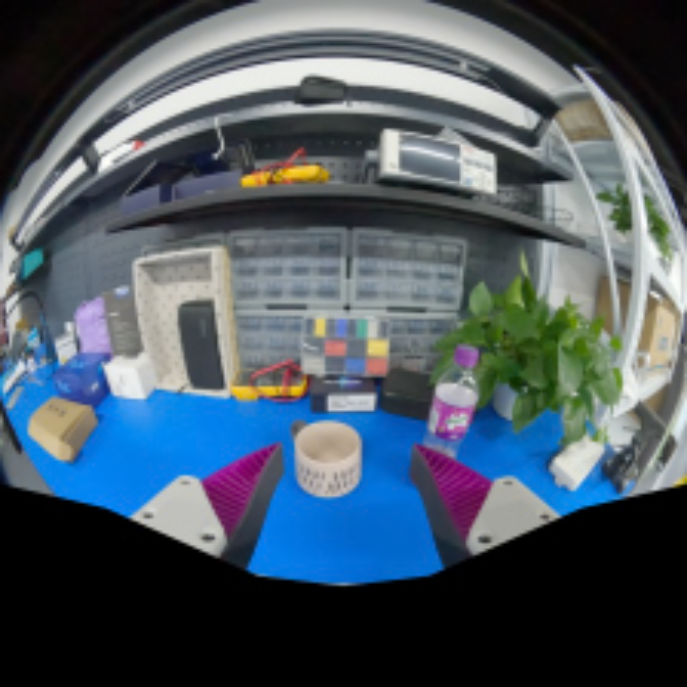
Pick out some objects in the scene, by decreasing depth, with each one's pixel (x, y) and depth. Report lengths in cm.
clear plastic drawer organizer: [308, 268]; 58.0 cm
black box: [326, 394]; 55.0 cm
black box: [197, 329]; 52.8 cm
black box: [406, 394]; 52.8 cm
black box: [121, 302]; 52.5 cm
white box: [136, 378]; 51.7 cm
beige ceramic mug: [326, 455]; 42.6 cm
plastic bottle: [455, 400]; 30.3 cm
green potted plant: [562, 360]; 27.4 cm

